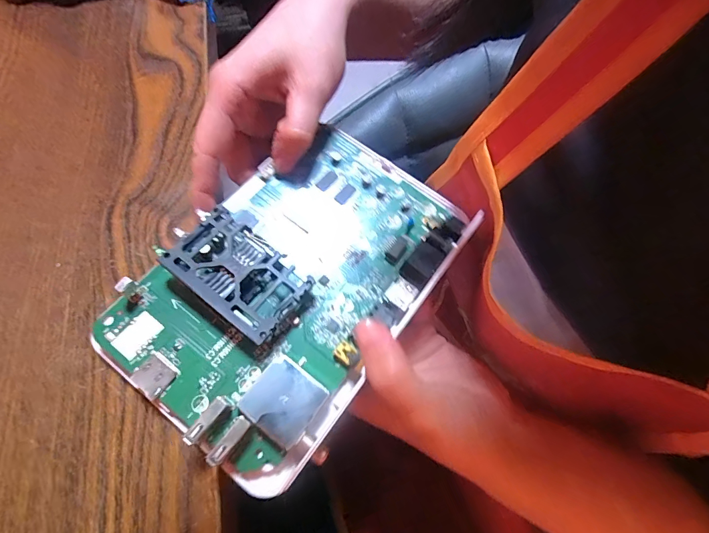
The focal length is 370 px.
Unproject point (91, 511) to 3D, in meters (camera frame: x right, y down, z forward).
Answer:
(-0.107, 0.100, 0.152)

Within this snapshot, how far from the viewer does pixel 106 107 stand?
249 mm

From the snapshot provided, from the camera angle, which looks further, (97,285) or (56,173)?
(56,173)

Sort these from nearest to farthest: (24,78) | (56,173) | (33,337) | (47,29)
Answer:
(33,337)
(56,173)
(24,78)
(47,29)

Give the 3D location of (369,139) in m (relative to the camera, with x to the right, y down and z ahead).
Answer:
(0.020, -0.171, 0.504)

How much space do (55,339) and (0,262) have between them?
57mm

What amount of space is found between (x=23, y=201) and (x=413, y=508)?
32.9 centimetres

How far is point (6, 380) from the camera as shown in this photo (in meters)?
0.17

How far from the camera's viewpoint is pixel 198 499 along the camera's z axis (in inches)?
6.20

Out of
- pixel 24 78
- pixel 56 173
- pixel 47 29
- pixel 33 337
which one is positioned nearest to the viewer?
pixel 33 337

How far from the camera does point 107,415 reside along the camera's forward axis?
16.9 centimetres

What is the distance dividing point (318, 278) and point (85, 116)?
0.20 metres

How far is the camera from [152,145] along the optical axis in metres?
0.24

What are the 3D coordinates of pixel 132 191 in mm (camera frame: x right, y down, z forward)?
(-133, -45, 223)

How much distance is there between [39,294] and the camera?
0.19 meters

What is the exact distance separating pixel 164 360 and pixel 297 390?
0.06 m

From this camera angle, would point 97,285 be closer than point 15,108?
Yes

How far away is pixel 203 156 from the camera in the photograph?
0.19 metres

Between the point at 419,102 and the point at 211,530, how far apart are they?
1.625 ft

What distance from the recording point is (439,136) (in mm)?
515

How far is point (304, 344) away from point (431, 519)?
7.62 inches

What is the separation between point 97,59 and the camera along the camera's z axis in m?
0.27

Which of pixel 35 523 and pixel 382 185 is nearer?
pixel 35 523
